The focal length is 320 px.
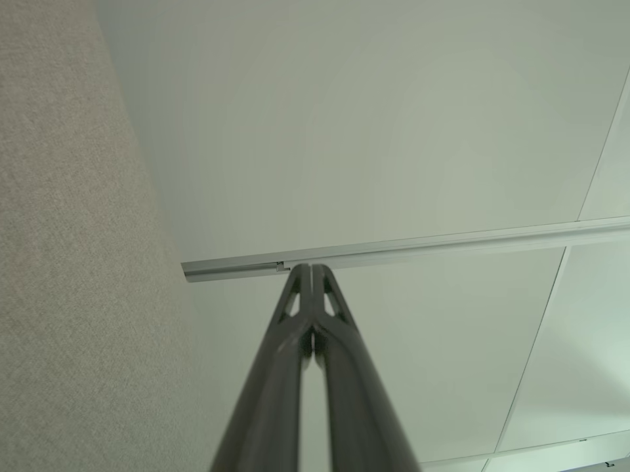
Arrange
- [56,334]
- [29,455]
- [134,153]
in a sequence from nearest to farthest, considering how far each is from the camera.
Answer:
[29,455] < [56,334] < [134,153]

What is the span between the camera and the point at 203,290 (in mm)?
831

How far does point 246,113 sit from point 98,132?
0.395 meters

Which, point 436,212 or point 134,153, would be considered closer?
point 134,153

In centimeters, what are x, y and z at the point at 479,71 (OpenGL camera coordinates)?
(33.2, 33.4, -64.4)

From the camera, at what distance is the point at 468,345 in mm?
1025

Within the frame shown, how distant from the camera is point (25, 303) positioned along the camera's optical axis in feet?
0.578

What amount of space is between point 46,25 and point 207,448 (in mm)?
480

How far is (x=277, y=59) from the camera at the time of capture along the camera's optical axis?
60.7 cm

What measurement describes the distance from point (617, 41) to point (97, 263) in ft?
3.230

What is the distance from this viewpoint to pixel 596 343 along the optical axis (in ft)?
3.536

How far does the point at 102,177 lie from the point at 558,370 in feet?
4.895

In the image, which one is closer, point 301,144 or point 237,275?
point 301,144

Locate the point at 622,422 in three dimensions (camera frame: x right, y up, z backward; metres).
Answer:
(1.458, -0.884, -1.377)

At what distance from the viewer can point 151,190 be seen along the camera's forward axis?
382mm

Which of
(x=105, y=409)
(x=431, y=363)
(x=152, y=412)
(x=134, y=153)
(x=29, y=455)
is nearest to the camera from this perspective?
(x=29, y=455)

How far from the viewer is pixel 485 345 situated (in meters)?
1.034

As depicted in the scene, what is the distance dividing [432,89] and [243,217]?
48.7cm

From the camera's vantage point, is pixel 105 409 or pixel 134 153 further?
pixel 134 153

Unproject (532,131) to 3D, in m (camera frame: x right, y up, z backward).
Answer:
(0.491, 0.237, -0.712)

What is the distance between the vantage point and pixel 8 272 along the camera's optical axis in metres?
0.169

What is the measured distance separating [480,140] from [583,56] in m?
0.257

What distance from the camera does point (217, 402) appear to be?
19.61 inches
